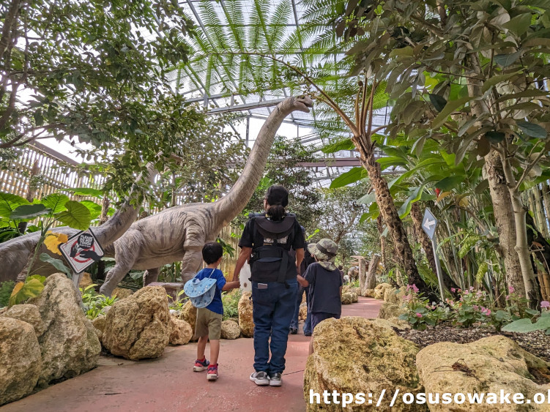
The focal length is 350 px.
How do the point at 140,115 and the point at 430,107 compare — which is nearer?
the point at 430,107

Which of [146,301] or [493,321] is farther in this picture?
[146,301]

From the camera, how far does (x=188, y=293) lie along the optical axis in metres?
2.65

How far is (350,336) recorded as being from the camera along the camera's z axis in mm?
1753

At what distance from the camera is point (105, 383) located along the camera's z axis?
2207mm

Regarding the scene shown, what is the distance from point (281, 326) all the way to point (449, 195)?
2328 millimetres

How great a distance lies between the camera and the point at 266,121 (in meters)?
5.07

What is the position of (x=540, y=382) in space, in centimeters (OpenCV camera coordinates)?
(102, 67, 134)

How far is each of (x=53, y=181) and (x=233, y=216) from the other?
5172 millimetres

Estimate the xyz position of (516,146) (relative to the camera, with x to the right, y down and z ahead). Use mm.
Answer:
(1094, -269, 1583)

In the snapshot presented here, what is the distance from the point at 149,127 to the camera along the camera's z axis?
2501 mm

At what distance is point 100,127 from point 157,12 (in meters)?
0.84

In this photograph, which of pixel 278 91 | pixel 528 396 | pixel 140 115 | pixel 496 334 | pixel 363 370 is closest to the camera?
pixel 528 396

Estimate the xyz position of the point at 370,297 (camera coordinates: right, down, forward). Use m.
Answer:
(3.14, 2.99, 11.41)

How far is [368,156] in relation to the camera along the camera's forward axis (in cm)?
314

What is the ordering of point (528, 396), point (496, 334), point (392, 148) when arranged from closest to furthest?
1. point (528, 396)
2. point (496, 334)
3. point (392, 148)

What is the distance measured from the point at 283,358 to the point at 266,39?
315cm

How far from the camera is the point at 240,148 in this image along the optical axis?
6.17 m

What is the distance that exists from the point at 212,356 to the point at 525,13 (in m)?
2.45

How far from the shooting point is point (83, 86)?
2208mm

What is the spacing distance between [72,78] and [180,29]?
0.78 meters

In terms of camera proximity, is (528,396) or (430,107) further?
(430,107)

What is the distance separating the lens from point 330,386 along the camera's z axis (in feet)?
4.99
